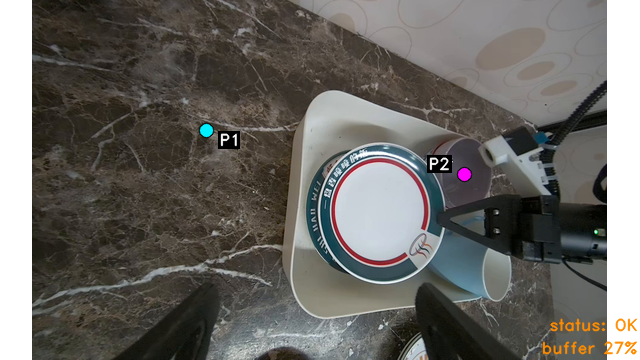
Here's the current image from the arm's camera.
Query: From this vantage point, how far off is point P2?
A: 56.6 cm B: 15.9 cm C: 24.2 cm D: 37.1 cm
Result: D
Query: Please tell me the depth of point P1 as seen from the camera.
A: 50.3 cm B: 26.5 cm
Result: B
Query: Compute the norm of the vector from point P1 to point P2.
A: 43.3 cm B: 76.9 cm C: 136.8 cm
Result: A
